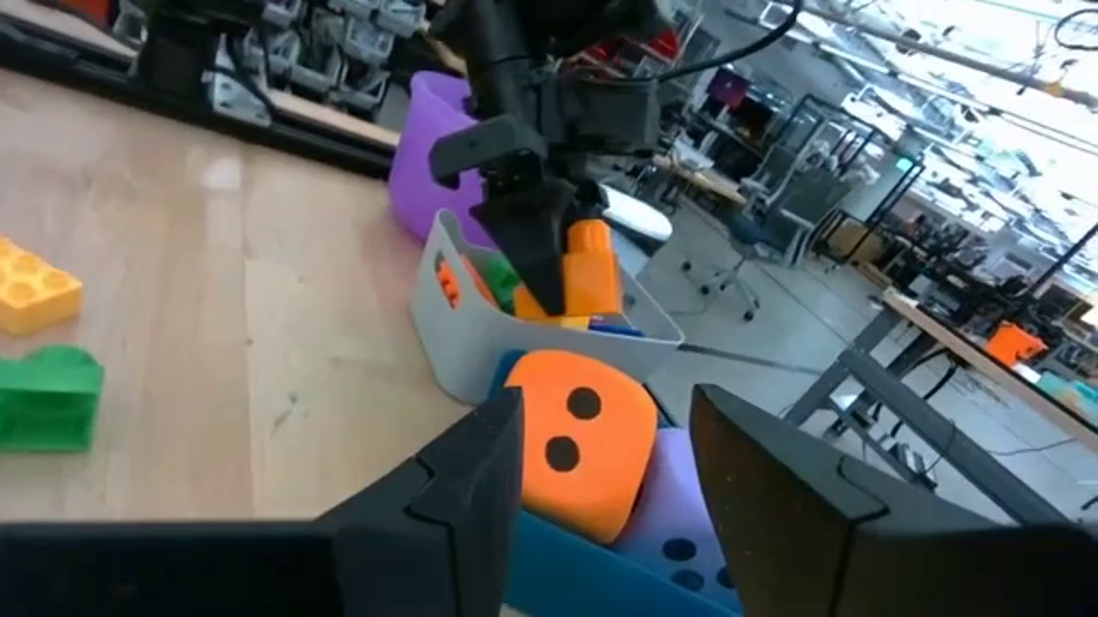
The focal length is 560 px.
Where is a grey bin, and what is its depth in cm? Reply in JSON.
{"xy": [470, 333], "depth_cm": 35.5}
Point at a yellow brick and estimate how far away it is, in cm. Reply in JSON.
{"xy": [40, 290], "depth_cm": 26.5}
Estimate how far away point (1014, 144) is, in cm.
416.2
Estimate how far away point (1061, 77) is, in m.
3.853
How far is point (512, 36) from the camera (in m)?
0.334
